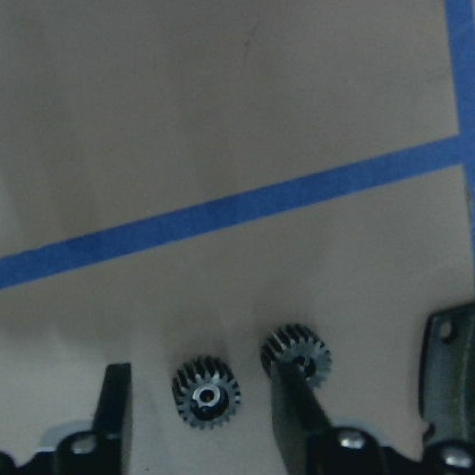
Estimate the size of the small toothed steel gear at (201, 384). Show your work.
Physical size ≈ 2.3 cm
Endpoints: (191, 362), (220, 425)
Size in the image = √((220 − 191)² + (425 − 362)²) = 69 px
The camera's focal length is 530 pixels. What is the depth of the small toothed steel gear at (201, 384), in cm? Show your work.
Depth = focal length × physical size ÷ size in the image = 530 × 2.3 ÷ 69 = 17.7 cm
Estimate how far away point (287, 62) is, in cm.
16.3
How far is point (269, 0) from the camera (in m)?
0.159
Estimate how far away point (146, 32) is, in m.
0.155
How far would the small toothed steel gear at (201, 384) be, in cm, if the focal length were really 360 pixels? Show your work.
Depth = focal length × physical size ÷ size in the image = 360 × 2.3 ÷ 69 = 12.0 cm
